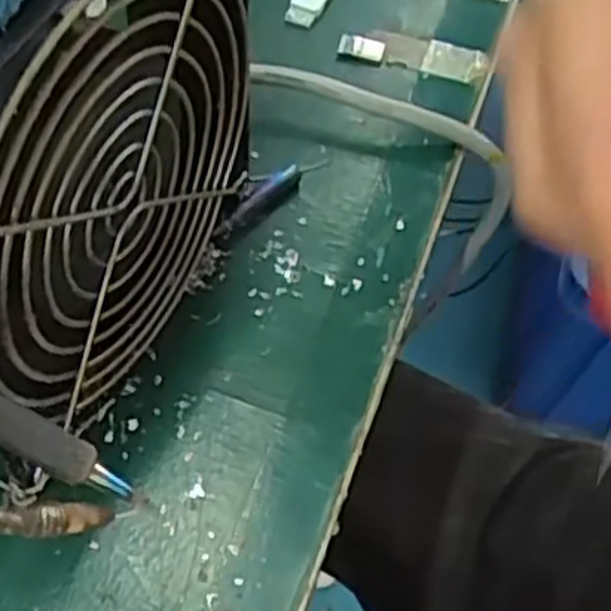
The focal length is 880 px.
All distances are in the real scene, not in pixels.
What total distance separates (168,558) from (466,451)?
0.977 ft

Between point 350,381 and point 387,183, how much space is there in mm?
71

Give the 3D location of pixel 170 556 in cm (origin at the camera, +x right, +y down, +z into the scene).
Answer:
(-3.5, 6.5, 22.4)

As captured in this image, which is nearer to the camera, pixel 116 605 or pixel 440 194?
pixel 116 605

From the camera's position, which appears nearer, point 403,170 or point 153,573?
point 153,573

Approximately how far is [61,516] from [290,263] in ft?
0.44

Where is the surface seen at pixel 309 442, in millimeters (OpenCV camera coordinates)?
(1, 38, 243)

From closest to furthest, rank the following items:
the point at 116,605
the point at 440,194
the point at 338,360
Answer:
the point at 116,605 < the point at 338,360 < the point at 440,194

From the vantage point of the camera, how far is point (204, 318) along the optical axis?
10.23 inches

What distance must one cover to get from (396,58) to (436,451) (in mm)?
248

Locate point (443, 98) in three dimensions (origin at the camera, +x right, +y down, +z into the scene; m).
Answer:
(0.047, -0.071, 0.312)

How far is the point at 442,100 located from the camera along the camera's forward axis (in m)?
0.31

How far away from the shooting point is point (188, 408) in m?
0.25

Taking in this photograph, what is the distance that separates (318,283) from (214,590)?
97 mm

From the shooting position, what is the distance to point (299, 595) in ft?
0.72

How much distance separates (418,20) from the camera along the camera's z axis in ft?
1.07

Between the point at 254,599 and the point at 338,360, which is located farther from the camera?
the point at 338,360

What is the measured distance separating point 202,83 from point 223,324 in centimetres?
7.4

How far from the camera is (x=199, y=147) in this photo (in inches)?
9.10

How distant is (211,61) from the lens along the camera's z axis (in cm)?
21.5

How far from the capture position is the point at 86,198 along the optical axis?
0.19 m

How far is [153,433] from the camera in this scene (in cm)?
24.1

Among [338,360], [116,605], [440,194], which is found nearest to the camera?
[116,605]
